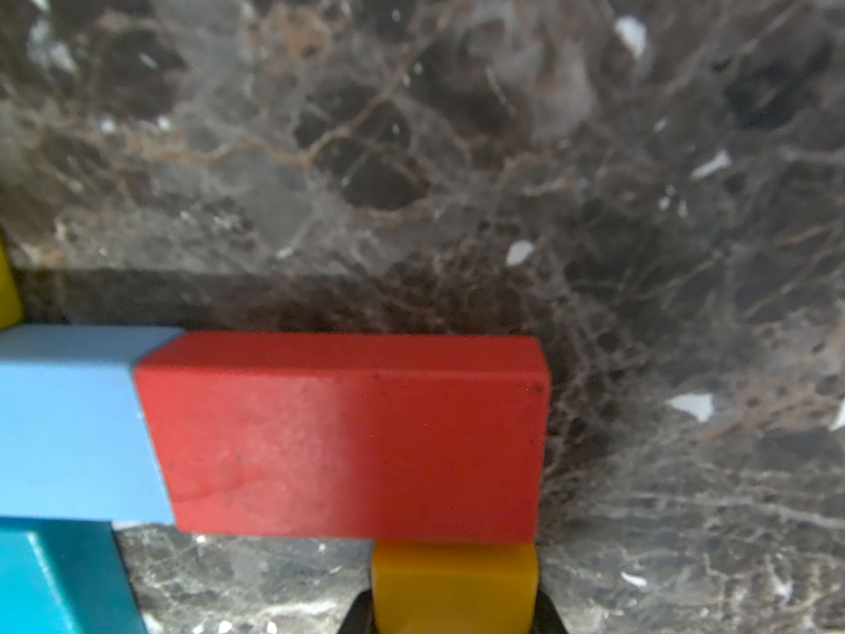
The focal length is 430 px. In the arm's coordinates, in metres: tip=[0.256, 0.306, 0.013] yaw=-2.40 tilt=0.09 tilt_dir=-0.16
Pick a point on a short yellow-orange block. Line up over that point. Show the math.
Short yellow-orange block: at (454, 603)
Spot straight below the gripper: (450, 602)
Gap right in the picture ≈ 0.002 m
Gap up in the picture ≈ 0.016 m
Picture right, in the arm's axes = (cos(yaw), sin(yaw)) = (cos(-2.40), sin(-2.40)) = (-0.737, -0.675)
Picture up, in the arm's axes = (-sin(yaw), cos(yaw)) = (0.675, -0.737)
Move = gap right · picture right + gap up · picture up = 0.002 · (-0.737, -0.675) + 0.016 · (0.675, -0.737) = (0.009, -0.013) m
Target = tip + move = (0.256, 0.306) + (0.009, -0.013) = (0.265, 0.293) m
Distance to move = √(0.009² + (-0.013)²) = 0.016 m
Lined up before the move (within 0.02 m)? 0.016 < 0.02, so yes
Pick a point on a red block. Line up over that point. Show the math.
Red block: at (352, 437)
Spot straight below the gripper: (450, 602)
Gap right in the picture ≈ -0.013 m
Gap up in the picture ≈ 0.049 m
Picture right, in the arm's axes = (cos(yaw), sin(yaw)) = (cos(-2.40), sin(-2.40)) = (-0.737, -0.675)
Picture up, in the arm's axes = (-sin(yaw), cos(yaw)) = (0.675, -0.737)
Move = gap right · picture right + gap up · picture up = -0.013 · (-0.737, -0.675) + 0.049 · (0.675, -0.737) = (0.043, -0.027) m
Target = tip + move = (0.256, 0.306) + (0.043, -0.027) = (0.299, 0.279) m
Distance to move = √(0.043² + (-0.027)²) = 0.051 m
Lined up before the move (within 0.02 m)? 0.051 ≥ 0.02, so no
